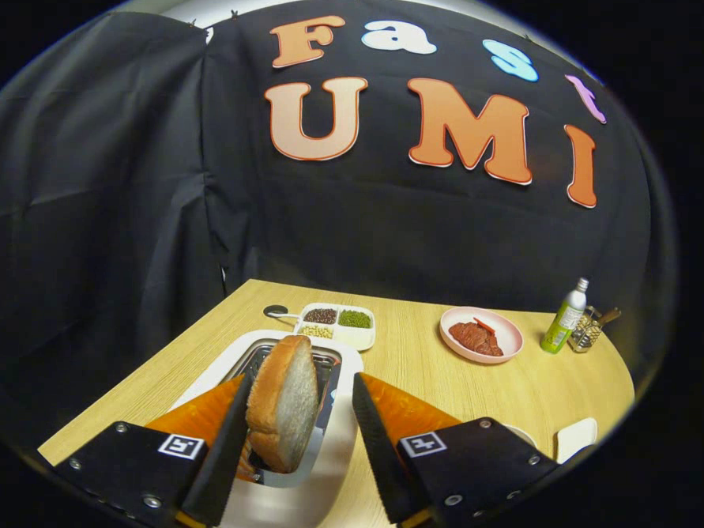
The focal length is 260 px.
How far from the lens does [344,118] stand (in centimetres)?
64.4

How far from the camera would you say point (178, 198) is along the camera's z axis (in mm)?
680

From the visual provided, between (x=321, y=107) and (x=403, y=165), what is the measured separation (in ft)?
1.042

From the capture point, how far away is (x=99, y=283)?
449 millimetres

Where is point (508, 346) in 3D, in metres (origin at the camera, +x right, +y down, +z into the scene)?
(0.360, 0.200, 0.474)

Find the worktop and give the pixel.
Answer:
[423,366]

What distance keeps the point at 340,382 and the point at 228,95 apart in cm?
102.6

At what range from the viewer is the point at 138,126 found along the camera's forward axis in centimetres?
45.8

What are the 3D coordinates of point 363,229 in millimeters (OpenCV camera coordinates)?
(37, -116, 763)

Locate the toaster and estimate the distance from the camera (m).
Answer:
[334, 442], 0.117 m

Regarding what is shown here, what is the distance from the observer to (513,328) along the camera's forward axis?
51.5 cm

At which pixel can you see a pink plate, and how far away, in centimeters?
(482,334), 47.4 centimeters

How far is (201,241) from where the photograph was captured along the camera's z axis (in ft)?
2.620

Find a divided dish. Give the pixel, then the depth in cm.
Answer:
[340,324], 51.7 cm

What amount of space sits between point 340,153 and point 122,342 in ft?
3.070

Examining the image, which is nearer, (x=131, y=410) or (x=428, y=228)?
(x=131, y=410)

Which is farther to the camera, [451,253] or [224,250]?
[224,250]

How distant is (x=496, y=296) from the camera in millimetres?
726

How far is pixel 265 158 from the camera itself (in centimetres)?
75.1

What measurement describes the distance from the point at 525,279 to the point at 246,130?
106.7 cm

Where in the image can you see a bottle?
(565, 318)

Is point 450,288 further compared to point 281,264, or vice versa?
point 281,264
